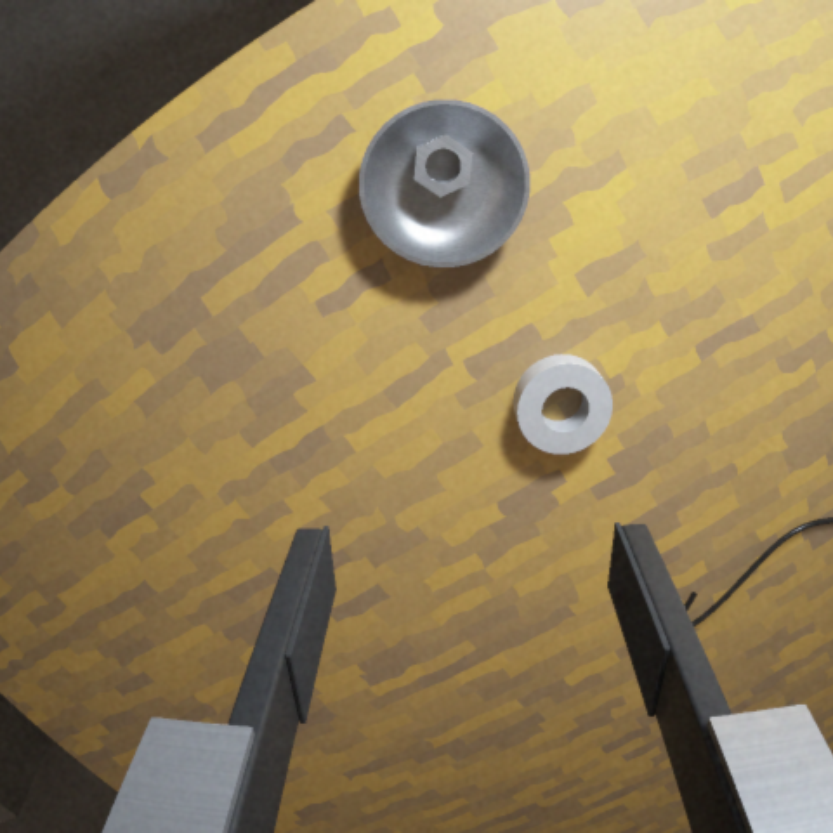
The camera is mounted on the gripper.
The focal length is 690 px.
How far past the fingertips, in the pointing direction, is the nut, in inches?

approximately 11.0 in

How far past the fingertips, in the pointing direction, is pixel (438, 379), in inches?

approximately 11.9 in

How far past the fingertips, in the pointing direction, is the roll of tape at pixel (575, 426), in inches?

approximately 11.6 in

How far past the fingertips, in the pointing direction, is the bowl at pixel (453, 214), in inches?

approximately 11.7 in

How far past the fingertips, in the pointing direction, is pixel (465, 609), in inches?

approximately 12.1 in

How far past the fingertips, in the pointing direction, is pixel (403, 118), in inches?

approximately 11.0 in

